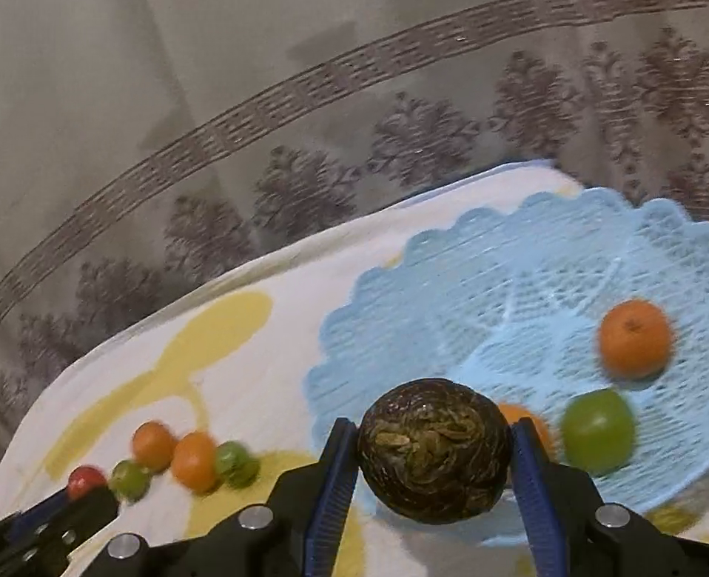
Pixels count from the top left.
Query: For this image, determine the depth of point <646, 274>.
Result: 8.3 inches
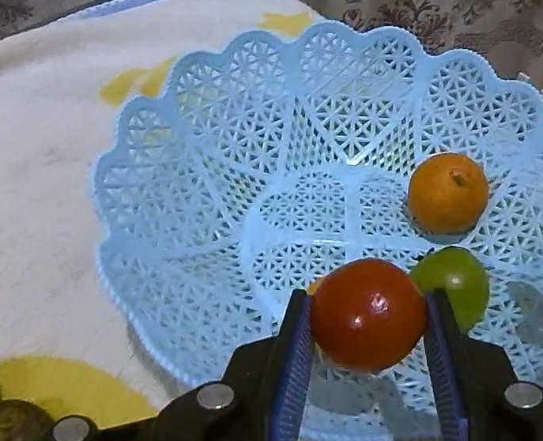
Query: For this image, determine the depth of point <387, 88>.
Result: 10.1 inches
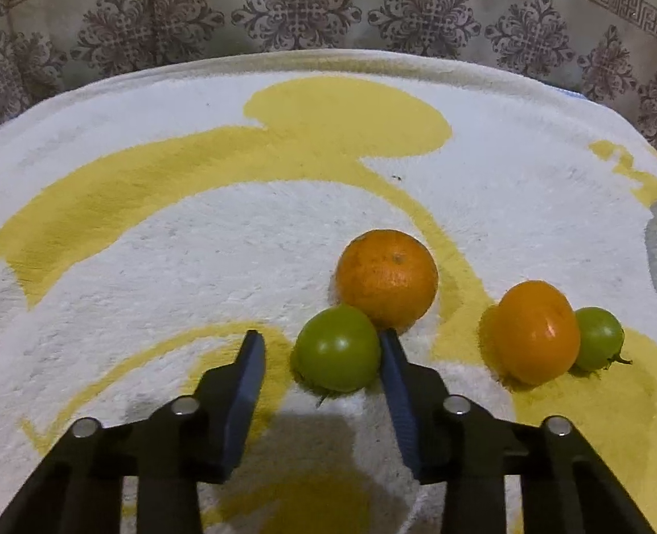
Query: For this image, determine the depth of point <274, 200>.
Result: 6.9 inches
